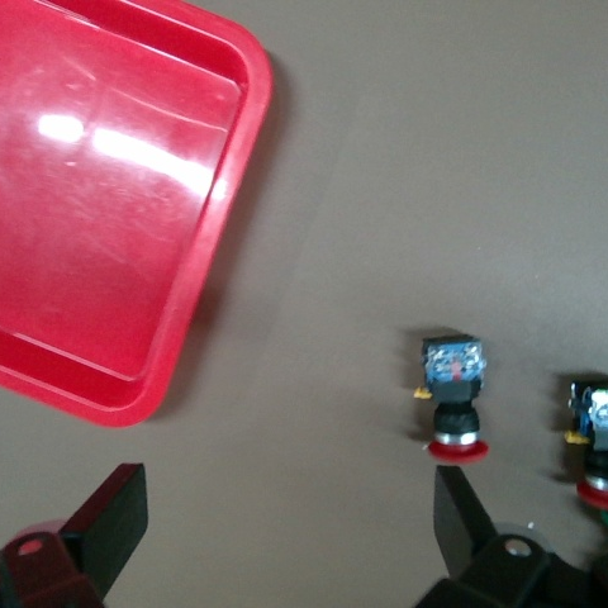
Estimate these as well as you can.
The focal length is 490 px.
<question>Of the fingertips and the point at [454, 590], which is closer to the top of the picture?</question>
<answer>the fingertips</answer>
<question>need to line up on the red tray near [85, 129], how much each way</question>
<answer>14.6 cm to the left, then 16.6 cm up</answer>
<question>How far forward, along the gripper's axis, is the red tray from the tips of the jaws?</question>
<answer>17.2 cm</answer>
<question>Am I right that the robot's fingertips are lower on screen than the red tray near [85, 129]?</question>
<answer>yes</answer>
